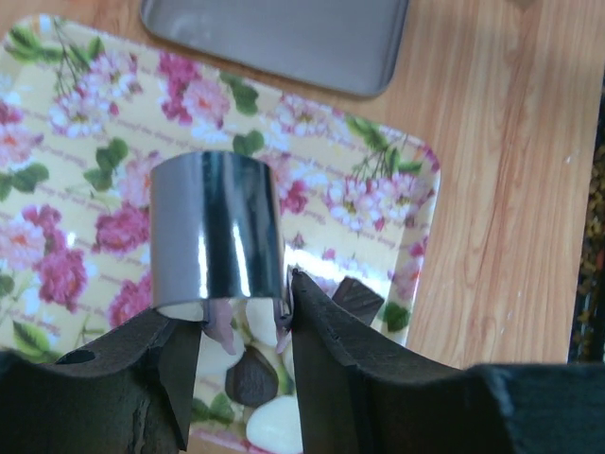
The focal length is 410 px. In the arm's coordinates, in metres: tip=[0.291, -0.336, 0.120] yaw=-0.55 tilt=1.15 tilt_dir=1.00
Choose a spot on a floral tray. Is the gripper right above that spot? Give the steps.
Floral tray: at (92, 104)
Spot straight below the gripper: (247, 278)
Gap right in the picture: about -0.099 m
Gap up in the picture: about 0.127 m
Picture right, in the arm's axes = (cos(yaw), sin(yaw)) = (cos(-0.55), sin(-0.55)) = (0.853, -0.523)
Picture up, in the arm's axes = (-sin(yaw), cos(yaw)) = (0.523, 0.853)
Move = gap right * picture right + gap up * picture up = -0.099 * (0.853, -0.523) + 0.127 * (0.523, 0.853) = (-0.018, 0.160) m
New position = tip + move = (0.291, -0.336) + (-0.018, 0.160) = (0.273, -0.176) m
Length of the move = sqrt((-0.018)^2 + 0.160^2) = 0.161 m
Lined up (within 0.02 m)? 0.161 >= 0.02, so no
